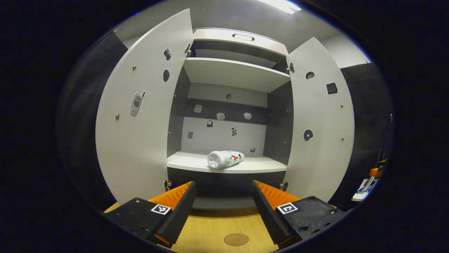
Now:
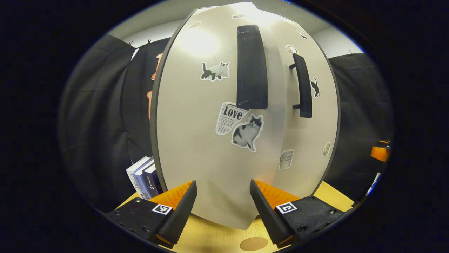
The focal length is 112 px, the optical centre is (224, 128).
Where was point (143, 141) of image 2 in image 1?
hidden
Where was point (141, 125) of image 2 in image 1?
hidden
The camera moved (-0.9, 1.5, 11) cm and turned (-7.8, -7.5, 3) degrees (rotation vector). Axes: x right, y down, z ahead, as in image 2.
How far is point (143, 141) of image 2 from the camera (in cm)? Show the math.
Match in image 1: hidden, so can't triangulate
Estimated depth: about 68.9 cm
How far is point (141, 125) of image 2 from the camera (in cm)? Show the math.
Match in image 1: hidden, so can't triangulate
Estimated depth: about 67.4 cm
